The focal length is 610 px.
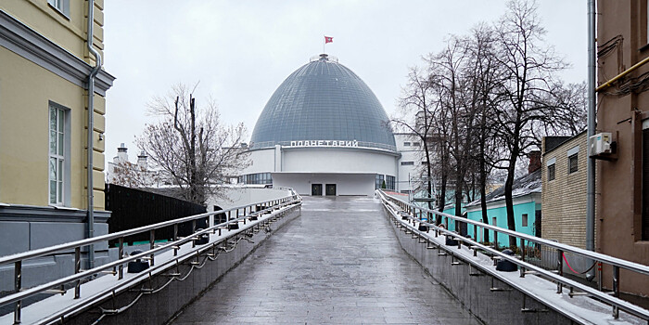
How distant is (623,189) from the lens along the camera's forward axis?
12.2m

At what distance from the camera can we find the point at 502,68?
24.1 metres

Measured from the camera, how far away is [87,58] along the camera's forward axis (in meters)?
13.5

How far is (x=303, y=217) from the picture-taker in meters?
29.9

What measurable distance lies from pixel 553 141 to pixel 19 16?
761 inches

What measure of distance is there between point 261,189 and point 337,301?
182ft

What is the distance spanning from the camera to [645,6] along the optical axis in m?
11.8

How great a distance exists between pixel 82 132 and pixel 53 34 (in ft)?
7.34

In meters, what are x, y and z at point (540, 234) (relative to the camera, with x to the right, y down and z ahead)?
(9.15, 3.04, 25.62)

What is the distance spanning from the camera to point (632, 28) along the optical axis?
12.0 m

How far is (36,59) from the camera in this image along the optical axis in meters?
11.6

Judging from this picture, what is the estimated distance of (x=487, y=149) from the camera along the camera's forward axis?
88.2 feet

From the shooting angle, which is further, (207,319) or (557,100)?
(557,100)

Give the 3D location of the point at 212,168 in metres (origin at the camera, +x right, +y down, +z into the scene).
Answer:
(-7.43, 0.40, 40.31)

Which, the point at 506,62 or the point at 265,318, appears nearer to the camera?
the point at 265,318

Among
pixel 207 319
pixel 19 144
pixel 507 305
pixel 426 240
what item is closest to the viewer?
pixel 507 305

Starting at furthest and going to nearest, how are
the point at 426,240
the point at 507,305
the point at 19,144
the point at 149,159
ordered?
the point at 149,159 > the point at 426,240 > the point at 19,144 > the point at 507,305

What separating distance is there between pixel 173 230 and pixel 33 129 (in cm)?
405

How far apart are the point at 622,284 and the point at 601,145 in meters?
3.28

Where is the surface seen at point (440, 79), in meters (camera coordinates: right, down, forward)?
(5.89, -4.20, 30.67)

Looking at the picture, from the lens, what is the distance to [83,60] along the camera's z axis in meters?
13.3

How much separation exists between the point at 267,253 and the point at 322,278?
388 centimetres

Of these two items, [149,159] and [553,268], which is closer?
[553,268]
